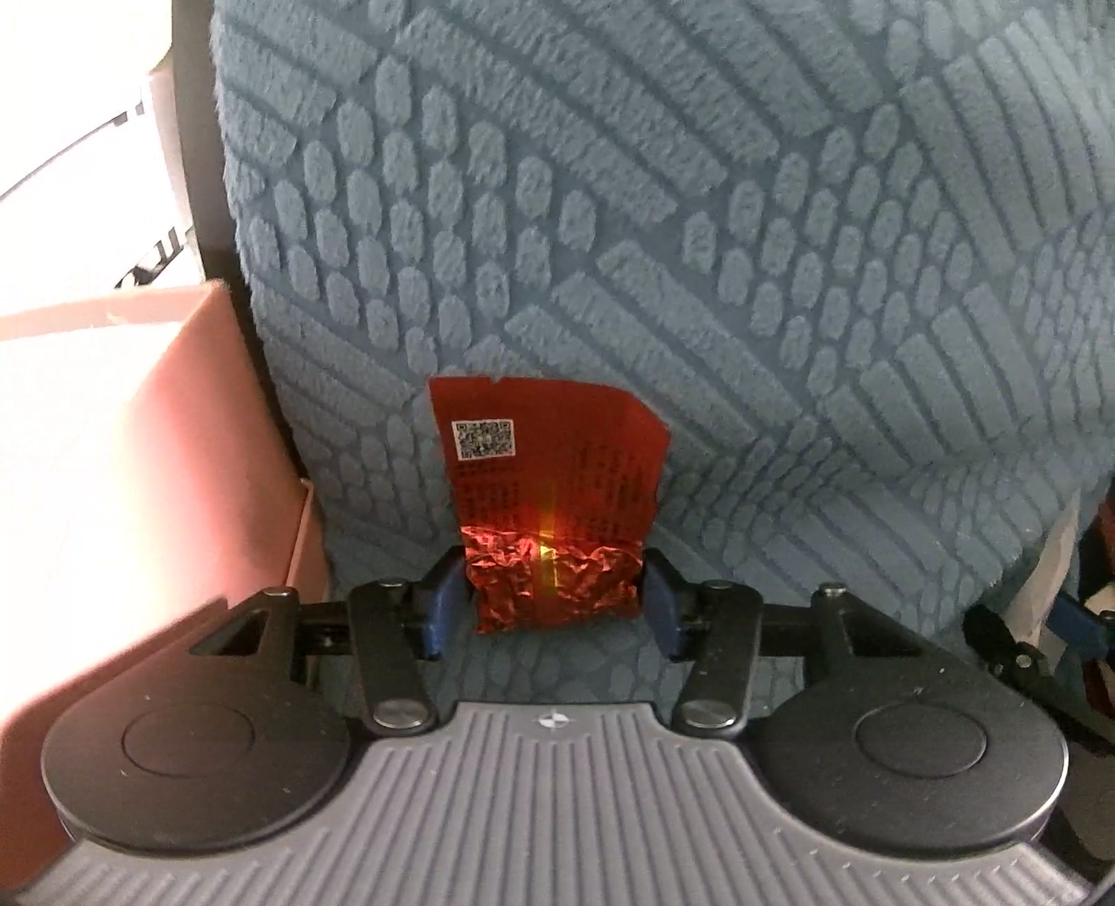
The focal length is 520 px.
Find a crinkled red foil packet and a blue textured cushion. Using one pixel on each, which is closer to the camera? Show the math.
Crinkled red foil packet: pixel (555, 467), depth ~ 12.2 cm
Blue textured cushion: pixel (830, 231), depth ~ 8.3 cm
Compare the depths: 8.3 < 12.2
Answer: blue textured cushion
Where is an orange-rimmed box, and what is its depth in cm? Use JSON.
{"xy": [157, 498], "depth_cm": 7.9}
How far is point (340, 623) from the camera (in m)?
0.091
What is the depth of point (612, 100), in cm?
7.1
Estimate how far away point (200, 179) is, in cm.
8.7
